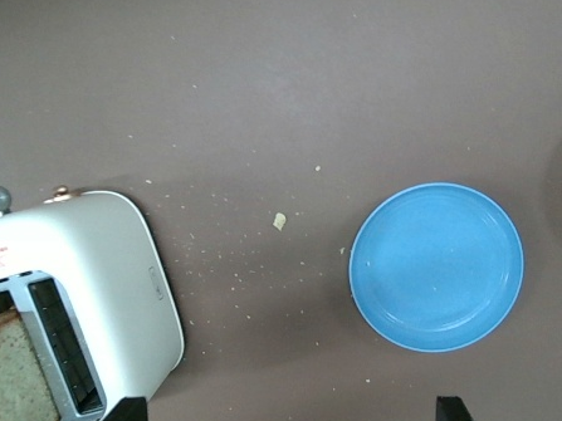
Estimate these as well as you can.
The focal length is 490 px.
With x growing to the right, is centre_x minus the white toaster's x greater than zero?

Yes.

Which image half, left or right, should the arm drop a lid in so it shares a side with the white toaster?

Left.

